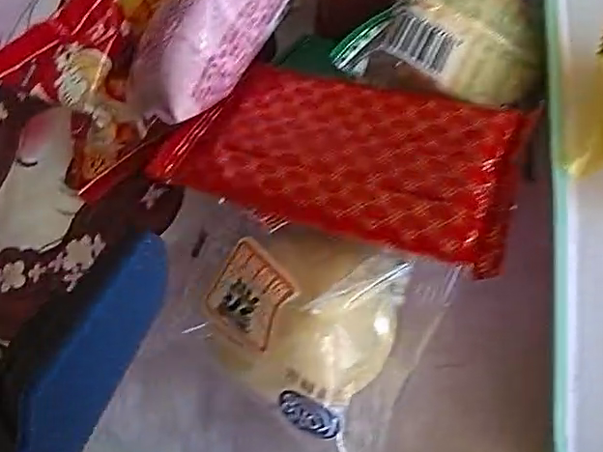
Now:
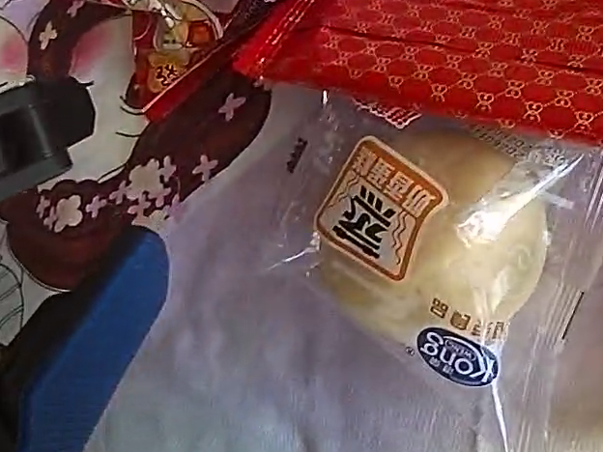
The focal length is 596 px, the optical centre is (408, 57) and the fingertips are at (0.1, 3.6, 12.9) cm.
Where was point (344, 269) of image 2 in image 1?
[226, 341]
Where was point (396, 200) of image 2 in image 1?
[261, 290]
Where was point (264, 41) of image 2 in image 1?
[173, 149]
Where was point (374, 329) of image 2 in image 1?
[249, 390]
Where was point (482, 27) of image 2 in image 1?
[341, 152]
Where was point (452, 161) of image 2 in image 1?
[316, 260]
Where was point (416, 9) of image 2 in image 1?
[291, 132]
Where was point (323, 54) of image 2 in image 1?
[216, 166]
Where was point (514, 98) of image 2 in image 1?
[357, 214]
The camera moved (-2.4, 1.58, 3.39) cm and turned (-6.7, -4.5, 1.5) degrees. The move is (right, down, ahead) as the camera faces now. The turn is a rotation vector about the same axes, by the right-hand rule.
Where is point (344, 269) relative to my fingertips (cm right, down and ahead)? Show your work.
Same point in image 1: (226, 341)
Lens distortion: too large to triangulate
Depth ≈ 13.0 cm
Right of the camera ≈ -1.5 cm
Down from the camera ≈ 4.9 cm
Offset = (right, down, depth) - fingertips = (-1.5, 4.9, 13.0) - (0.1, 3.6, 12.9) = (-1.6, 1.3, 0.1) cm
Between the fingers? maybe
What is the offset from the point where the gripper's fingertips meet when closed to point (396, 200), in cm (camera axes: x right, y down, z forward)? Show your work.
Same point in image 1: (261, 290)
Lens distortion: too large to triangulate
Depth ≈ 12.8 cm
Right of the camera = (x - centre x) · depth / focal length = (396 - 408) · 12.8 / 596 = -0.3 cm
Down from the camera = (y - centre y) · depth / focal length = (200 - 57) · 12.8 / 596 = 3.1 cm
Offset = (right, down, depth) - fingertips = (-0.3, 3.1, 12.8) - (0.1, 3.6, 12.9) = (-0.4, -0.5, -0.1) cm
Between the fingers? yes
